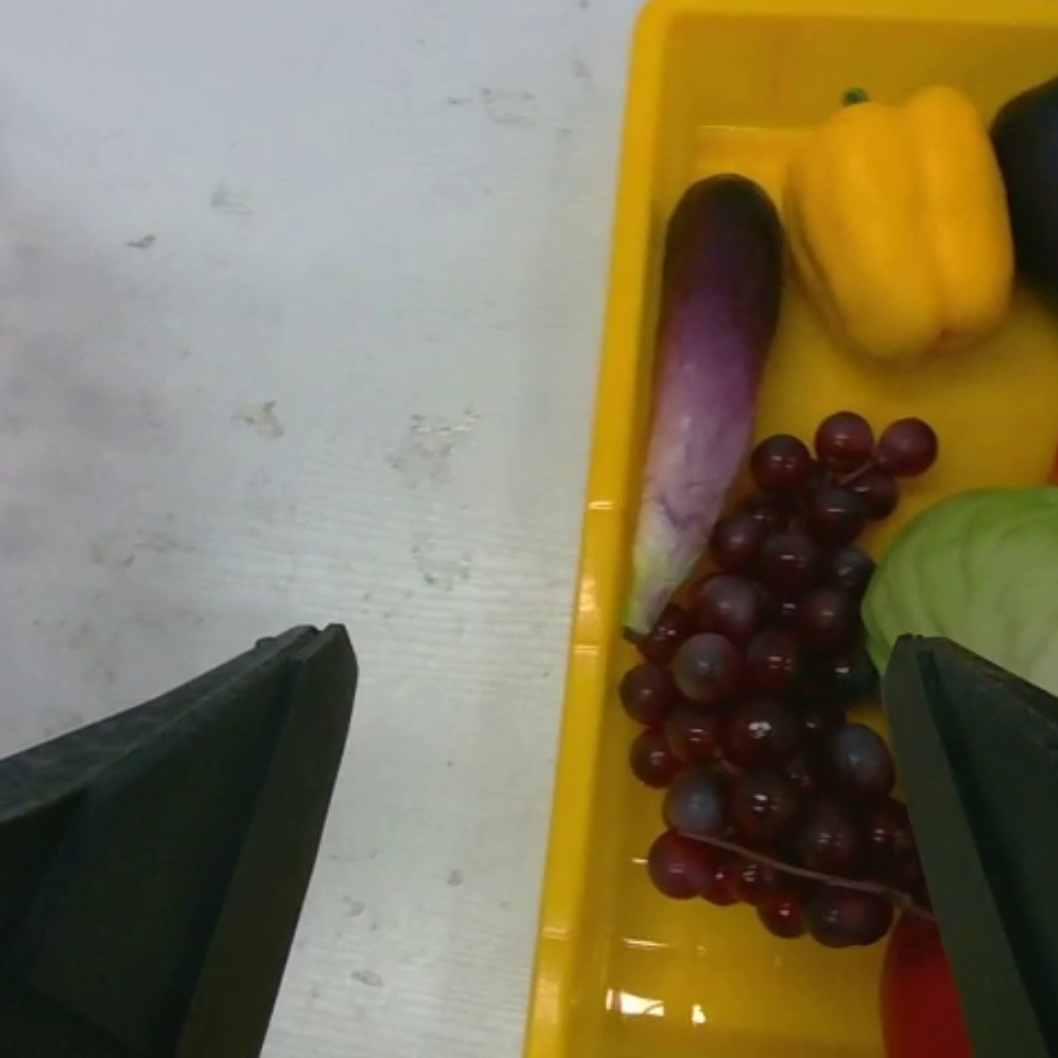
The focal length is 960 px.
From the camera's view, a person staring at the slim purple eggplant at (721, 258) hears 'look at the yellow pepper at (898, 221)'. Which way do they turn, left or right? Right.
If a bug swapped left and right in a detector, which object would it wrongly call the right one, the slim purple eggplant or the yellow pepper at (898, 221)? The slim purple eggplant.
